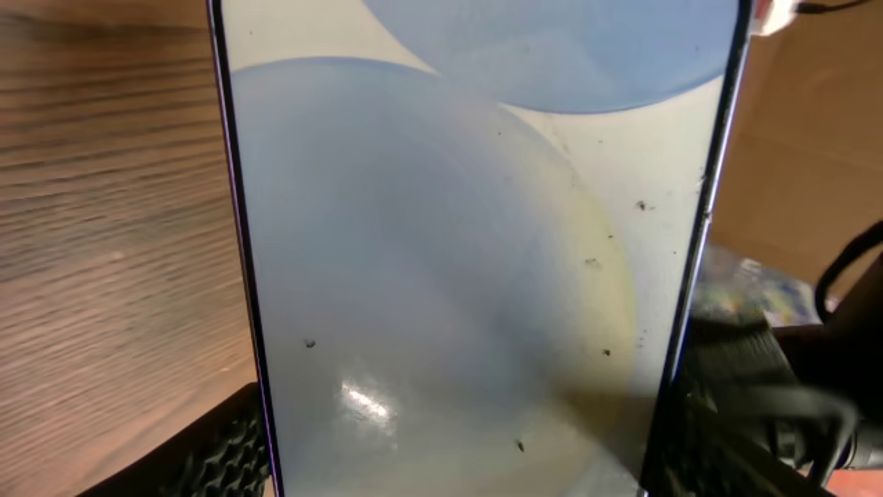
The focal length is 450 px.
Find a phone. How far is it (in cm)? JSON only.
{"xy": [476, 140], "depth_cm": 6.6}
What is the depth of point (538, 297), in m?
0.074
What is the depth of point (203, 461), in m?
0.067
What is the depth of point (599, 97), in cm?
6.5
